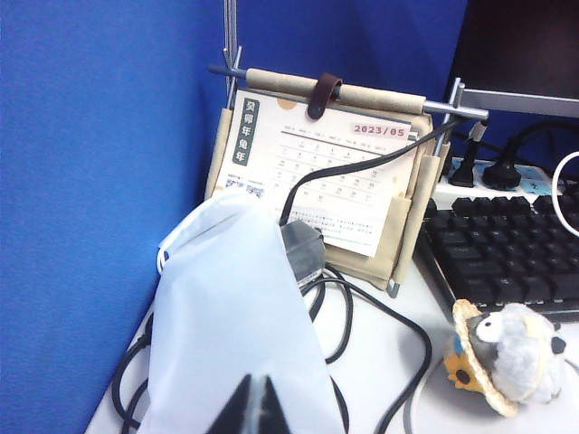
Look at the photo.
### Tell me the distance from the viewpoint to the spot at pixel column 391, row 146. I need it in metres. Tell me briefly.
Close to 0.33 metres.

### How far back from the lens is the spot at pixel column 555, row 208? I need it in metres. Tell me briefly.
Around 0.35 metres.

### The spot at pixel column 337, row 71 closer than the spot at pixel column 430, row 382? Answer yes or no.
no

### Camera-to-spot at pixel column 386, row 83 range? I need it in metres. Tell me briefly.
Roughly 0.52 metres.

